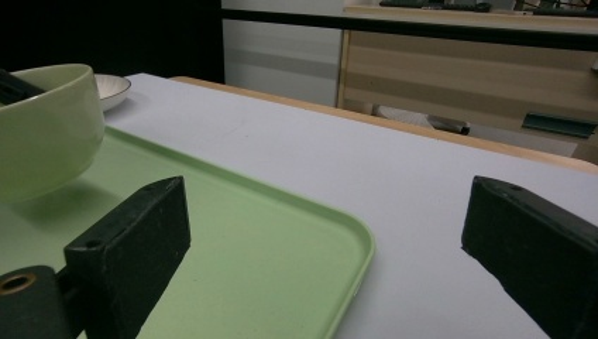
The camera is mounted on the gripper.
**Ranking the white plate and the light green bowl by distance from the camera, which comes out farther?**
The white plate.

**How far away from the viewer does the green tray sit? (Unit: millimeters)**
204 mm.

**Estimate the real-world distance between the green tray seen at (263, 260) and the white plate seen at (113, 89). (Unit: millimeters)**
440 mm.

